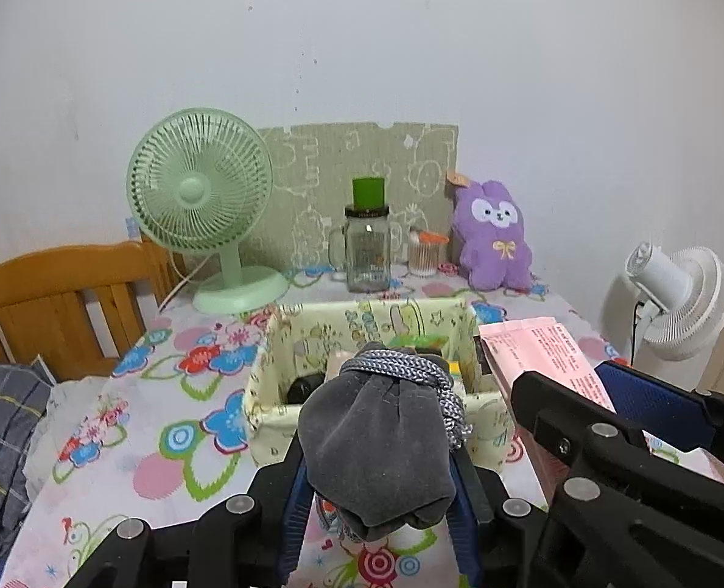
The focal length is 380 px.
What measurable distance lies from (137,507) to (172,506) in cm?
3.7

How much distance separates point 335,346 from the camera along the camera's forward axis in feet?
1.21

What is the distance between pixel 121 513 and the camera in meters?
0.24

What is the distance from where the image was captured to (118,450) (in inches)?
12.00

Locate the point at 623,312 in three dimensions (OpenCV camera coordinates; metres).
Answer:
(0.714, 0.030, 0.846)

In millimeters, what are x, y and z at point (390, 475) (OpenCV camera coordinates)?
(7, 45, 86)

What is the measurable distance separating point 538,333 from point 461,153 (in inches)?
24.39

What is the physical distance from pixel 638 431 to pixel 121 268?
2.765 ft

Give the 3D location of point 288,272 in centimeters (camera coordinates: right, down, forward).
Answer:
(-14.5, -4.4, 72.9)

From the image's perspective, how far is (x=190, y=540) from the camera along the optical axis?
0.205 ft

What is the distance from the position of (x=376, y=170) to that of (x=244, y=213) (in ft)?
0.96

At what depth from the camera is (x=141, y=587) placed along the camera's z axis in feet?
0.14

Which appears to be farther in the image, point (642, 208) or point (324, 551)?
point (642, 208)

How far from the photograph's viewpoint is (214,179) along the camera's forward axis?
0.46 meters

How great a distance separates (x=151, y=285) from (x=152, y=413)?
45.4cm

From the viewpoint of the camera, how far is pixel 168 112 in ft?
1.96

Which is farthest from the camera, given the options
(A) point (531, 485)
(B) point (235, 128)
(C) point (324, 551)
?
(B) point (235, 128)

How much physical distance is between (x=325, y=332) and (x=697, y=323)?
74.5 cm

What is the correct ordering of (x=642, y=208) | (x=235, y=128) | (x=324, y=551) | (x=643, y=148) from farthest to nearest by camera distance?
(x=642, y=208)
(x=643, y=148)
(x=235, y=128)
(x=324, y=551)

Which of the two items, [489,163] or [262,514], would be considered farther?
[489,163]

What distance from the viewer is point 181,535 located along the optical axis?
0.209ft

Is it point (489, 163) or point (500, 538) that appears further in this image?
point (489, 163)

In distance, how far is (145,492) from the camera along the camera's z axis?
26.2cm
